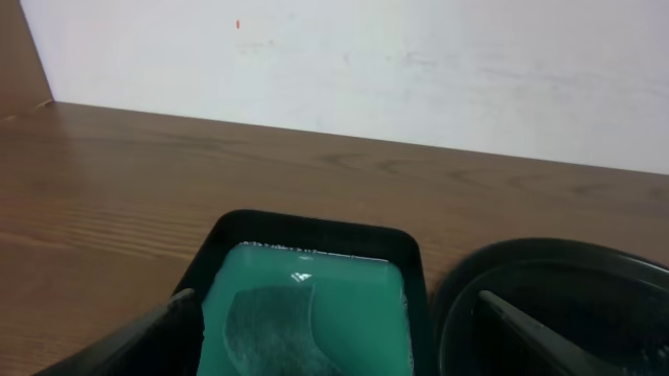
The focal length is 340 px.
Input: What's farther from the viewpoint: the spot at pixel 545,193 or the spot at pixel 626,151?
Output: the spot at pixel 626,151
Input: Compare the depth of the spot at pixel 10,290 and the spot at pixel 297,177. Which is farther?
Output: the spot at pixel 297,177
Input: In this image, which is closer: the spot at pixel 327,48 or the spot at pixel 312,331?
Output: the spot at pixel 312,331
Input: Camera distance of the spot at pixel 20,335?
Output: 9.7in
